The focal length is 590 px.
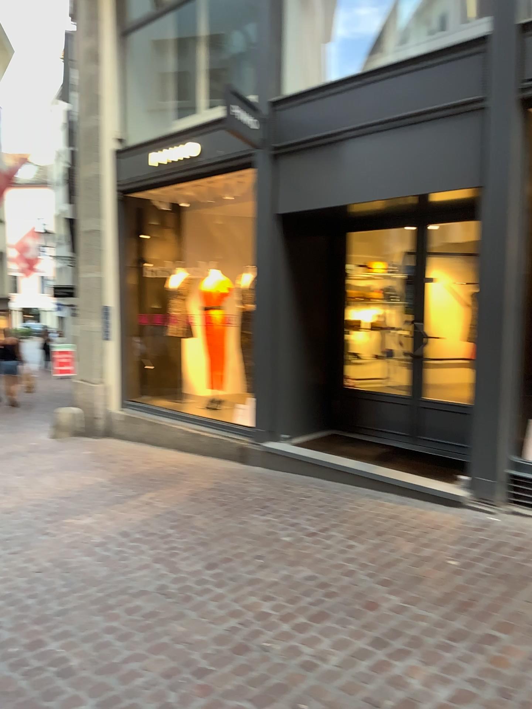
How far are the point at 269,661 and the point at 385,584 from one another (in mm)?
863

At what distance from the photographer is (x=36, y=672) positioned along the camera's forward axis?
94.9 inches

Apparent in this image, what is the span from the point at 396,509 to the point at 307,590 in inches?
53.3

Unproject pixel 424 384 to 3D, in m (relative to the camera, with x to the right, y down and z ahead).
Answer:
(1.24, 0.30, 4.62)

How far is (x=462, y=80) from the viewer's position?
416cm

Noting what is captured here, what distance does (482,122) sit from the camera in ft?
13.3

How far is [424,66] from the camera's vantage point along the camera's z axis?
4.37 metres

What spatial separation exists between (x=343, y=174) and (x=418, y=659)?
148 inches

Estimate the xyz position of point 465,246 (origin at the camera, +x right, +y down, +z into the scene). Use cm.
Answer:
(142, -71, 418)

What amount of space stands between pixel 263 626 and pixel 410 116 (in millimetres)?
3684

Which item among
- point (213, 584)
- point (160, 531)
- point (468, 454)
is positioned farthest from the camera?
point (468, 454)

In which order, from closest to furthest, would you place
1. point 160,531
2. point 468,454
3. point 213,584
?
point 213,584 < point 160,531 < point 468,454

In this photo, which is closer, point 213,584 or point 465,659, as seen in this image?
point 465,659

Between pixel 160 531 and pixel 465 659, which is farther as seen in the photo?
pixel 160 531

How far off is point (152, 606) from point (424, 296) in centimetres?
292

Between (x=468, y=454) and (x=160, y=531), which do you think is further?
(x=468, y=454)

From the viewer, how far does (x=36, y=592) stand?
10.4ft

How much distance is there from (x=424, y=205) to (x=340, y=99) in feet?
3.98

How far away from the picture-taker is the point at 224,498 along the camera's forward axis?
466 cm

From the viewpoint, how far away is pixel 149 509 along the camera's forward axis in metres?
4.46

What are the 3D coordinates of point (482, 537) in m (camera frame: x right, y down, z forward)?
(1.34, 1.17, 3.63)

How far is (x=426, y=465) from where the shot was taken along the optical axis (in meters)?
4.78

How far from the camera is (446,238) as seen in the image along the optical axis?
171 inches
